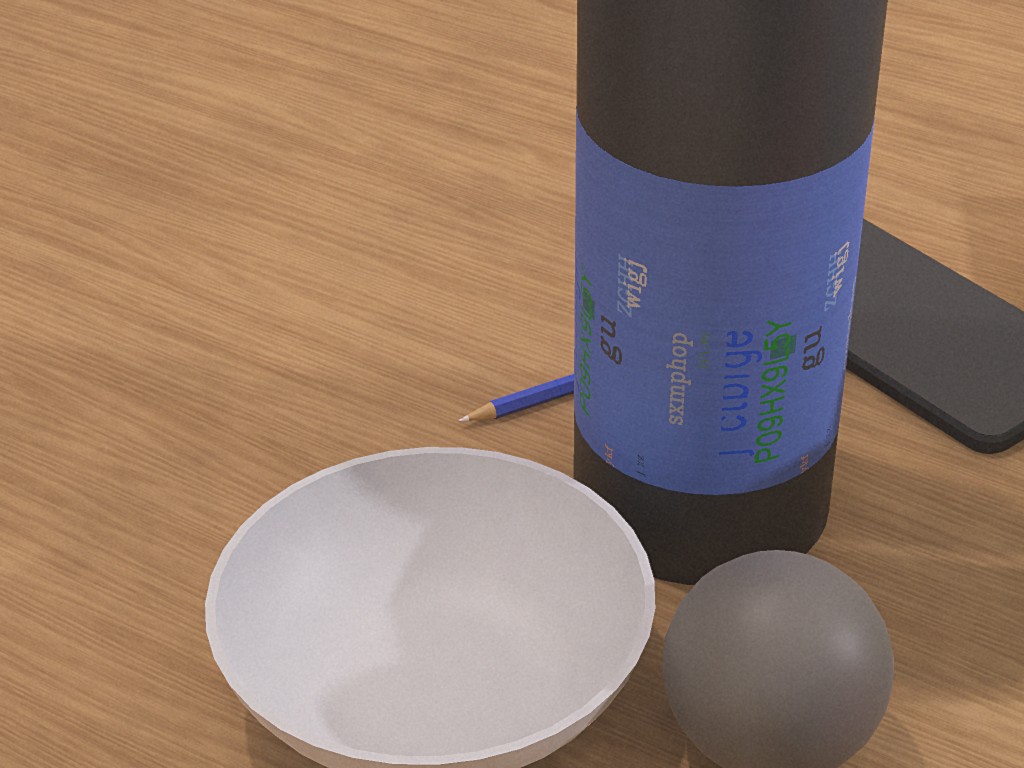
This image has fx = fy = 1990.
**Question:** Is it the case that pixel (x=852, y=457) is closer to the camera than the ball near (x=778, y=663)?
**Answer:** No

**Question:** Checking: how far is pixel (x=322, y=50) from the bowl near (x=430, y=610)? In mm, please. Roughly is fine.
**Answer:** 382 millimetres

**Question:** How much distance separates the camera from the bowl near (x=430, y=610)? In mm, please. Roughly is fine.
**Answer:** 640 millimetres

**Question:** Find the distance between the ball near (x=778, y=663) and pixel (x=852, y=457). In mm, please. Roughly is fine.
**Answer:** 171 millimetres

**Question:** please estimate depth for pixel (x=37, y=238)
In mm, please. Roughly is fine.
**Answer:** 818 millimetres

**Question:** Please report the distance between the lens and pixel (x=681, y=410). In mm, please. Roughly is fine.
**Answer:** 609 millimetres

